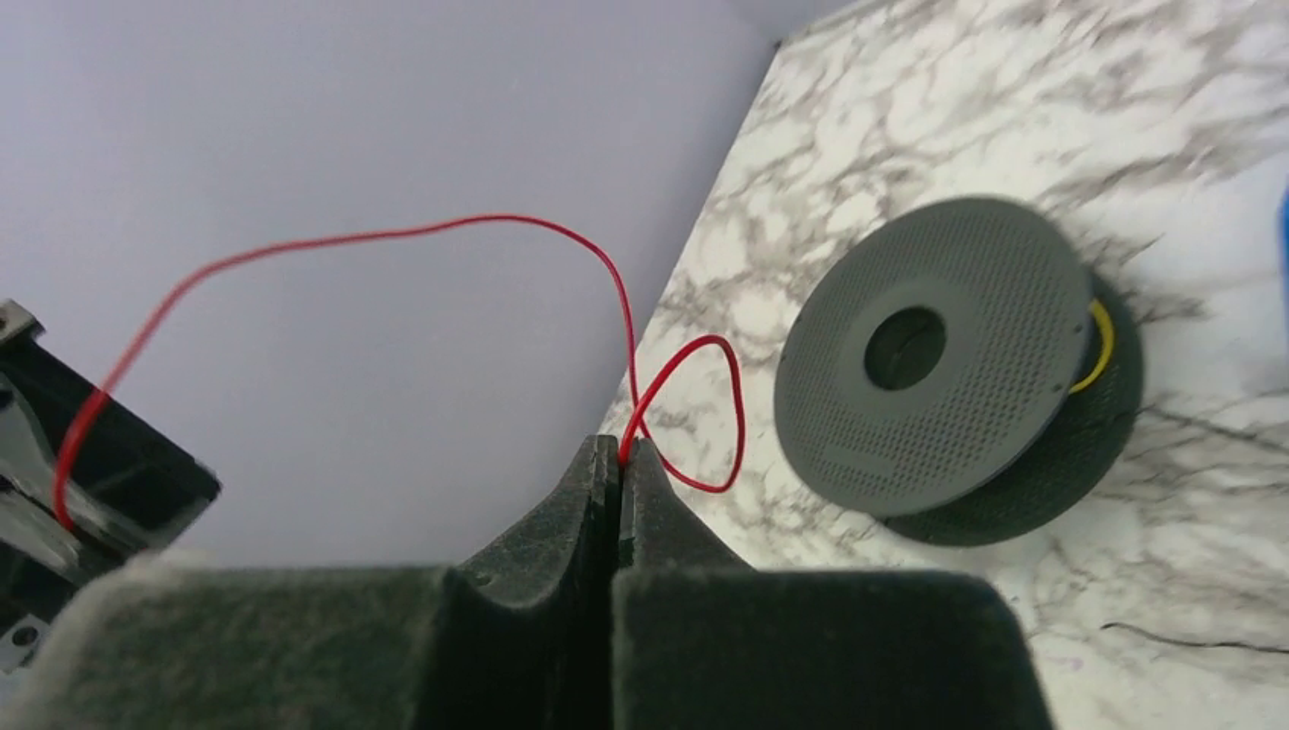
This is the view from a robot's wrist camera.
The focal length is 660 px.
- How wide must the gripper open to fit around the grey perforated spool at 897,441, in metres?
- Approximately 0.191 m
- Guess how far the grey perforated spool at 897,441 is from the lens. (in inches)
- Approximately 14.1 in
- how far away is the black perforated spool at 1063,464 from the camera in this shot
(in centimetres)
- Approximately 34.5 cm
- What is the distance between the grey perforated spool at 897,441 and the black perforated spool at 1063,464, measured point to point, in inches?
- Approximately 3.3 in
